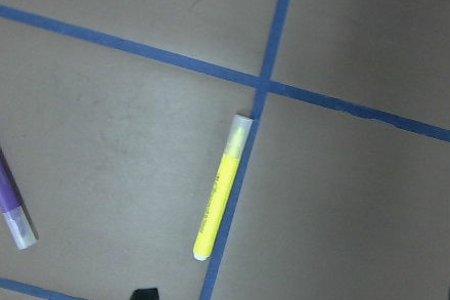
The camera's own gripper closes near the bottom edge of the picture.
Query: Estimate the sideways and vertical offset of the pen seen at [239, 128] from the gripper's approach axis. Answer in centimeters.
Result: left 3.5, then up 2.8
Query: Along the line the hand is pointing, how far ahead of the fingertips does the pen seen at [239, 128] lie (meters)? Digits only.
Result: 0.246
